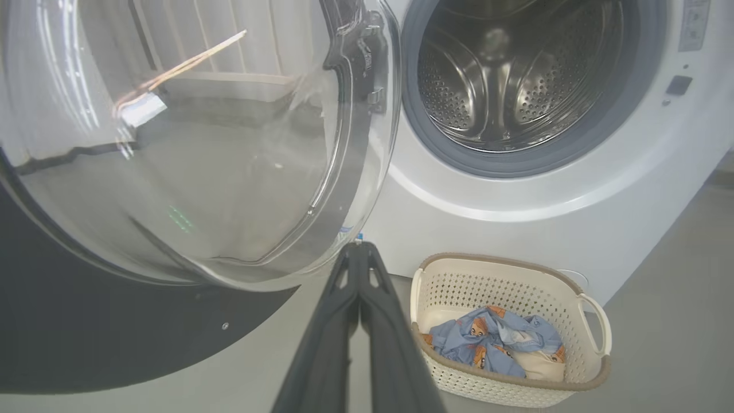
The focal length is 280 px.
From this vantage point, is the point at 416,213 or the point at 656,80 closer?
the point at 656,80

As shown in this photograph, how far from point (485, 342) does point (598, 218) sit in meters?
0.27

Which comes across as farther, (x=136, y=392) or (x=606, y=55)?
(x=136, y=392)

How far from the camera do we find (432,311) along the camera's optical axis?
576 millimetres

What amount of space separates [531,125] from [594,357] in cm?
34.8

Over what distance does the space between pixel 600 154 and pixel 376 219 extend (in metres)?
0.37

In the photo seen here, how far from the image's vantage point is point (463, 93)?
1.422 feet

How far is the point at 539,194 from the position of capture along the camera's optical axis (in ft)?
1.50

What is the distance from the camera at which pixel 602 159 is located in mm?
401

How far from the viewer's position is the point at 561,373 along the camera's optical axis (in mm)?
424

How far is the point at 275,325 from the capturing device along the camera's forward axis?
0.56 meters

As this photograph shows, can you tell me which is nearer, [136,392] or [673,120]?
[673,120]

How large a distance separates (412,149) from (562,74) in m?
0.23

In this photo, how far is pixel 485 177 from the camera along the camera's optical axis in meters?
0.47

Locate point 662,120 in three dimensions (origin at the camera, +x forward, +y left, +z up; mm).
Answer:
(352, -386, 107)

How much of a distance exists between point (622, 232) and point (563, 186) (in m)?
0.12

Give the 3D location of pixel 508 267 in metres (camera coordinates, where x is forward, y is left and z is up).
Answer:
(0.526, -0.263, -0.122)

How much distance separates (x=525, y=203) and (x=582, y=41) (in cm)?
24.3

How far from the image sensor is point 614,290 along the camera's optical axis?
1.672ft

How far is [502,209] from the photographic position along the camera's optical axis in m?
0.49

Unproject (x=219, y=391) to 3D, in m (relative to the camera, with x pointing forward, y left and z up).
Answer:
(0.460, 0.244, -0.313)
